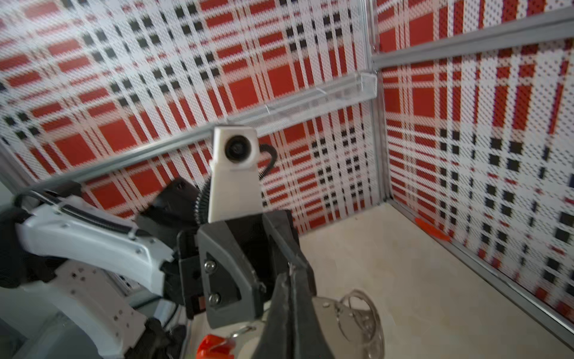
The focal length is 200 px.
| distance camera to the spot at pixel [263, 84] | 23.2 inches |
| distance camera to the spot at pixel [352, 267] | 22.1 inches |
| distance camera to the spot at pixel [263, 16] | 21.1 inches |
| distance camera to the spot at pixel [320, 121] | 26.2 inches |
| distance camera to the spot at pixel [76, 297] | 12.2 inches |
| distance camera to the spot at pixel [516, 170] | 14.7 inches |
